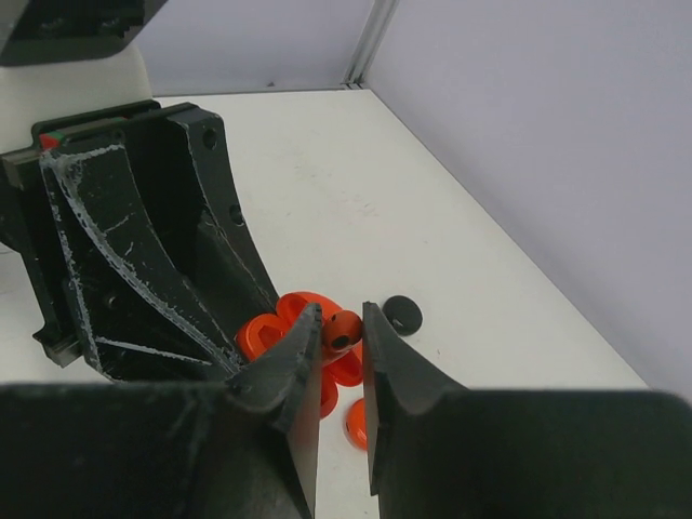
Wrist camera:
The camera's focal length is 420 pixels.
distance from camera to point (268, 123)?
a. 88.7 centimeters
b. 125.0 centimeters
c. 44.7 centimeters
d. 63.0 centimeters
d
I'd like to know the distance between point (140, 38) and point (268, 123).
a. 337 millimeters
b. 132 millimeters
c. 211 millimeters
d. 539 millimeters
c
